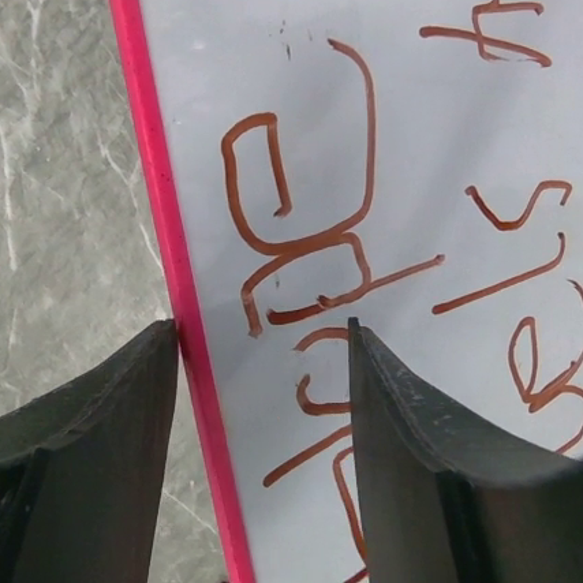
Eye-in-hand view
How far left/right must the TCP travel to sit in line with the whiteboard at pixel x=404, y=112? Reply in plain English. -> I need to move sideways to line up with the whiteboard at pixel x=404, y=112, and the move is 0.043 meters right.
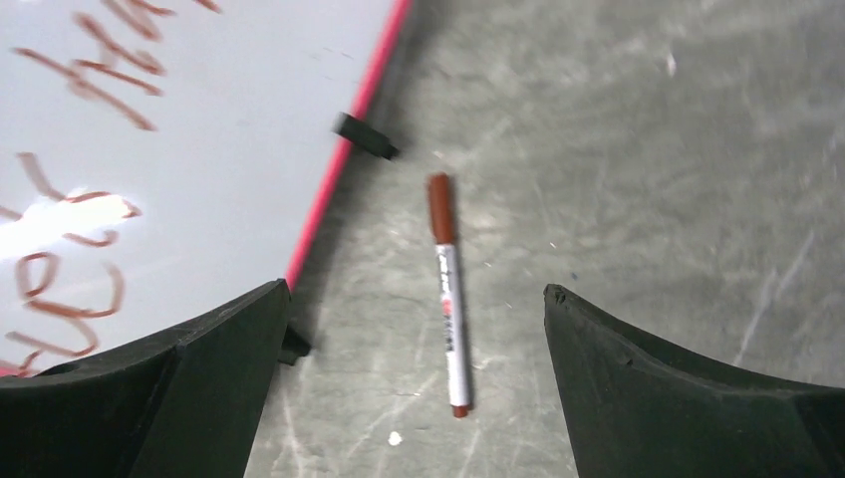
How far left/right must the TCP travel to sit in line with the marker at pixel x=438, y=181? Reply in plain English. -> I need to move sideways to line up with the marker at pixel x=438, y=181, and the move is 0.010 meters right.
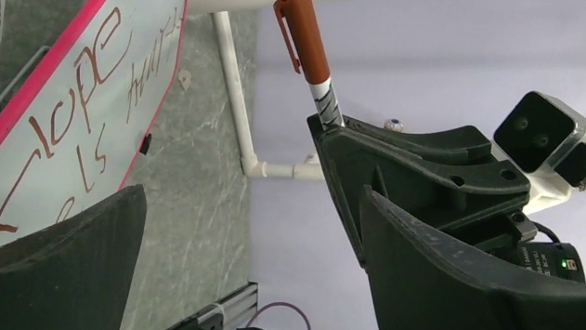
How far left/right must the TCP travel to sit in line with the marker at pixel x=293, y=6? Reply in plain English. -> I need to move sideways to line up with the marker at pixel x=293, y=6, and the move is 0.014 meters right.
